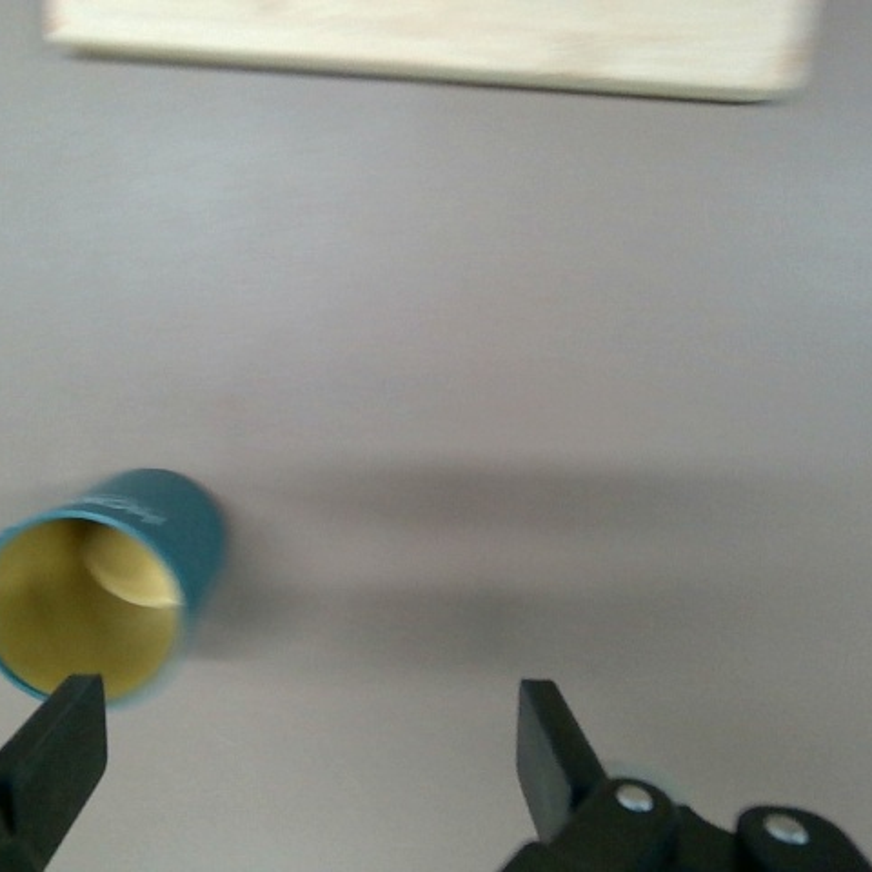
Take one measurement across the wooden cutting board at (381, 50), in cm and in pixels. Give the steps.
Actual span ≈ 33.4 cm
Endpoints: (89, 50), (811, 50)
Span in the image = 811 - 89 = 722 px
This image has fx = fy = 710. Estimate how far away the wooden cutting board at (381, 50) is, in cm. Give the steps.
Depth = focal length × actual span / span in the image = 710 × 33.4 / 722 = 32.8 cm
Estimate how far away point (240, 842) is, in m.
0.39
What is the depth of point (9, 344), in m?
0.35
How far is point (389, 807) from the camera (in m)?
0.39
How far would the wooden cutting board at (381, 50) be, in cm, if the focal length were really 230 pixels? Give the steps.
Depth = focal length × actual span / span in the image = 230 × 33.4 / 722 = 10.6 cm
